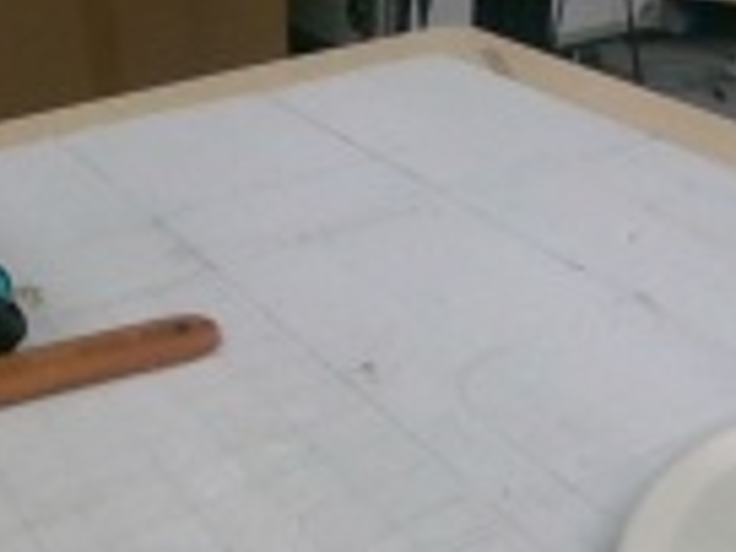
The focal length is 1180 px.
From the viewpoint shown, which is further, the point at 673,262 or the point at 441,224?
the point at 441,224

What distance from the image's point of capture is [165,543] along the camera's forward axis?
1.122ft

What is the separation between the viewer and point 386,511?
355 mm

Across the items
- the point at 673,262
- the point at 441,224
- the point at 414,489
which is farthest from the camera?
the point at 441,224

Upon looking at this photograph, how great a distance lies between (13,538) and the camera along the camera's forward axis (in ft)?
1.13

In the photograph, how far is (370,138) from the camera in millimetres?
642

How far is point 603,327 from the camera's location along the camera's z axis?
454 mm

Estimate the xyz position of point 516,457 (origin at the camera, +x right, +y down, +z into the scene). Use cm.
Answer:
(4.6, 5.8, 37.9)

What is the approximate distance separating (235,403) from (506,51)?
1.488 feet

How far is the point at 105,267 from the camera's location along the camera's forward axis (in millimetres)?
506

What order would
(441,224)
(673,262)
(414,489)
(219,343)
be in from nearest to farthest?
(414,489), (219,343), (673,262), (441,224)

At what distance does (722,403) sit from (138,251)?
10.02 inches

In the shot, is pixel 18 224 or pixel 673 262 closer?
pixel 673 262

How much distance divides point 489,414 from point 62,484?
14.4cm

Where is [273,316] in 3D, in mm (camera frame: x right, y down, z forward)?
(-38, 16, 464)

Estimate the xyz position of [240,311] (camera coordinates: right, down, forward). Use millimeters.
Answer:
(-52, 14, 471)

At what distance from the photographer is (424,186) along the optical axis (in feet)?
1.90

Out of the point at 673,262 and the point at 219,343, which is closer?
the point at 219,343

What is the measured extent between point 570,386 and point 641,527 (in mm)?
91

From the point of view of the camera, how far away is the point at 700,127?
66.6cm

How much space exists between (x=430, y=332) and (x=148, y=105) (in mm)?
322

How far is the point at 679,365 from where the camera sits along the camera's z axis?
0.43 m

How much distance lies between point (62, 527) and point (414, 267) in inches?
8.04
